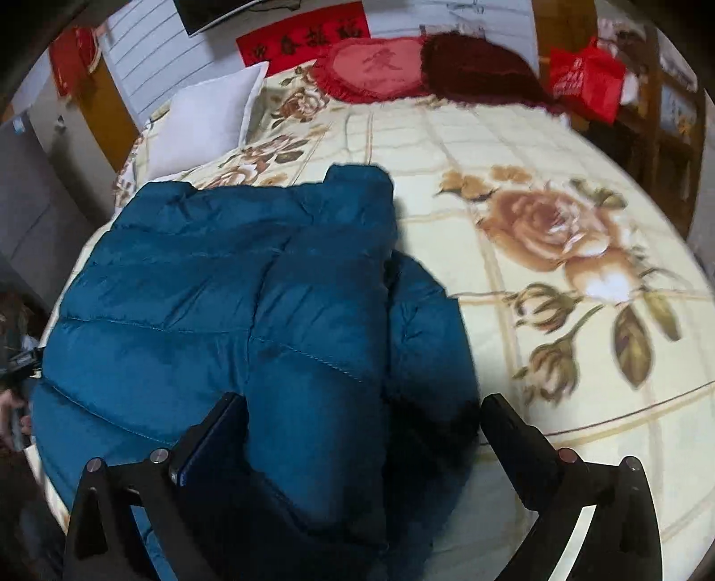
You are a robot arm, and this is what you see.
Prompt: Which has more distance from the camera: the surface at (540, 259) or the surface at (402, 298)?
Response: The more distant is the surface at (540, 259).

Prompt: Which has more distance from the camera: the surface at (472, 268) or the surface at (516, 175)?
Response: The more distant is the surface at (516, 175).

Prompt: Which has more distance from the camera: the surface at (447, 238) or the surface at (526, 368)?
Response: The more distant is the surface at (447, 238).

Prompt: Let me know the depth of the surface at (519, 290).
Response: 17.5 centimeters.

